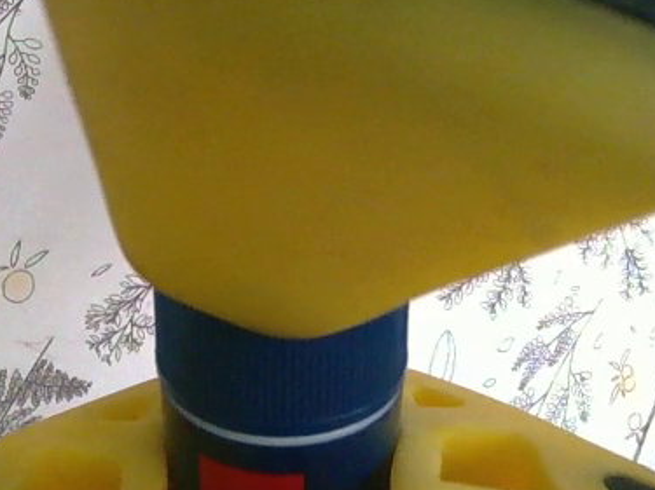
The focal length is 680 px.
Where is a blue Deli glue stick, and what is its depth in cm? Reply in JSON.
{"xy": [280, 426], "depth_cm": 6.1}
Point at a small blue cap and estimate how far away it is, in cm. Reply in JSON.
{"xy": [245, 382], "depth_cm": 6.0}
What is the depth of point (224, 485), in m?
0.063
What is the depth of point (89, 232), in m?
0.183
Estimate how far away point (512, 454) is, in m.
0.070
